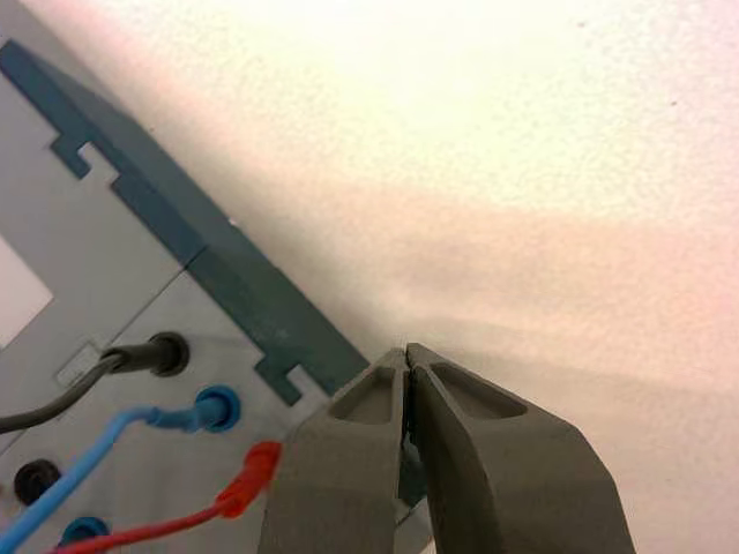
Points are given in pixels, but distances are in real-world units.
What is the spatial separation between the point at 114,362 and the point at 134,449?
0.043 meters

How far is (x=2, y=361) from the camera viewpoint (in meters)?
0.153

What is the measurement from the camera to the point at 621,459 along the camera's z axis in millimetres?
216

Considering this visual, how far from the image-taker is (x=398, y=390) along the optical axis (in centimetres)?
10.2

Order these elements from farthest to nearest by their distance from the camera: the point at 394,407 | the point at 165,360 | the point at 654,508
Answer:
the point at 654,508, the point at 165,360, the point at 394,407

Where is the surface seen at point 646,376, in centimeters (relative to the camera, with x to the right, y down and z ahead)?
(12.4, 4.5, 21.7)

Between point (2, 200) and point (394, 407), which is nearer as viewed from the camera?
point (394, 407)

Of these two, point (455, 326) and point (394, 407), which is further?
point (455, 326)

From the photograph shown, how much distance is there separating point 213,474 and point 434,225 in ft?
0.468

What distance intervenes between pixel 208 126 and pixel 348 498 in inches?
8.69

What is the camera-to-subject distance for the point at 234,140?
244 millimetres

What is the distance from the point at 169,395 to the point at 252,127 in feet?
0.480

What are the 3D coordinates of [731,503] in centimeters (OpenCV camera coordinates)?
(15.8, 9.9, 21.0)

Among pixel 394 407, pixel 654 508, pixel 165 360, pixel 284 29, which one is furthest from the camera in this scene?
pixel 284 29

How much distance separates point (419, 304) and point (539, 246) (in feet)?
0.202

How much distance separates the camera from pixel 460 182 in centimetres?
23.2

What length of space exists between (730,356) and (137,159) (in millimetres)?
252

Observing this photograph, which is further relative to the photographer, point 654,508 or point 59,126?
point 654,508

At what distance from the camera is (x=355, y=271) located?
23.4 centimetres

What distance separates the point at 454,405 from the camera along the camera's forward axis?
9.4cm

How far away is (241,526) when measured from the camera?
143mm

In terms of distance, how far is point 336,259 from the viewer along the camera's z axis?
235 millimetres

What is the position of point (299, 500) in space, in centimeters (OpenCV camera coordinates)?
(-1.0, 3.2, 7.0)
